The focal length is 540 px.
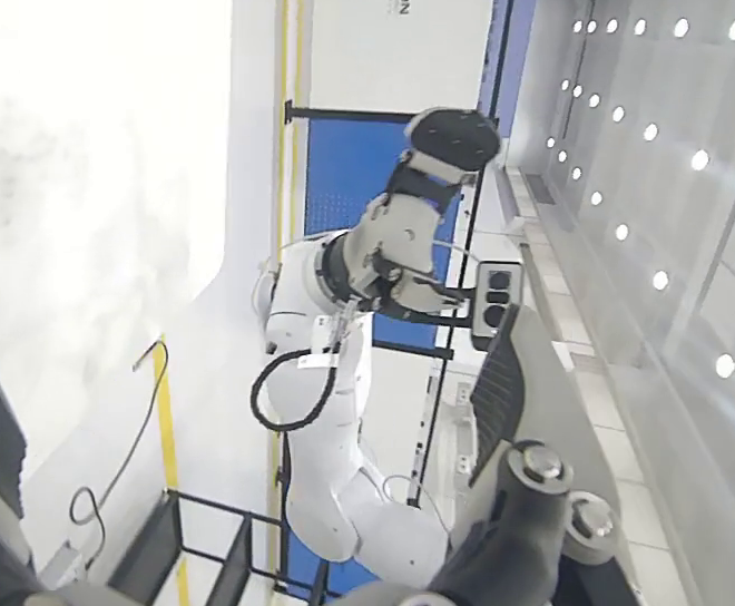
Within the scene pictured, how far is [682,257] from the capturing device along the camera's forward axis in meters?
6.61

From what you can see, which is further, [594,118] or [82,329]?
[594,118]

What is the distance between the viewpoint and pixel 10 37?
0.27 metres

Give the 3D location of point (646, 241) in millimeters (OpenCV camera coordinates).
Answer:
(3347, -757, 7206)

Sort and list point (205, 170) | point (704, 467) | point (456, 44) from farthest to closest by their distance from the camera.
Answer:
point (704, 467) → point (456, 44) → point (205, 170)

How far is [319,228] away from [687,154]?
4.88 metres

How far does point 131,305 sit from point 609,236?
27.044ft

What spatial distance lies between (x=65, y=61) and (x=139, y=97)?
10.7cm

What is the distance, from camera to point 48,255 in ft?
1.14

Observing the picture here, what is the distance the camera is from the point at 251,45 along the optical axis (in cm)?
264.1

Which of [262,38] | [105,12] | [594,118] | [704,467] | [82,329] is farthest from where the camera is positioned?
[594,118]

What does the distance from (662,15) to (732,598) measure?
259.04 inches

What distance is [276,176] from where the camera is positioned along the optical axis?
3.61 meters

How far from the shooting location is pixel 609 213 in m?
8.02

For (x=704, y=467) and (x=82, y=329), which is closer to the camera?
(x=82, y=329)

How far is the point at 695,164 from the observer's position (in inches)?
257.67

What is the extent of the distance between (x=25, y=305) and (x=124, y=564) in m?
2.23

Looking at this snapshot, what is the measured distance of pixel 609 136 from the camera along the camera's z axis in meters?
8.19

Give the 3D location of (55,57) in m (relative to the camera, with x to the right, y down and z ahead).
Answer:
(-0.205, -0.165, 0.314)

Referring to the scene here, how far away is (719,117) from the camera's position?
625.2cm

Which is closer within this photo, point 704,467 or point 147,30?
point 147,30

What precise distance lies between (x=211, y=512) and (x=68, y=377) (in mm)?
3296

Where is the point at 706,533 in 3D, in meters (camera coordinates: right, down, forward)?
(3.276, 2.241, 5.816)
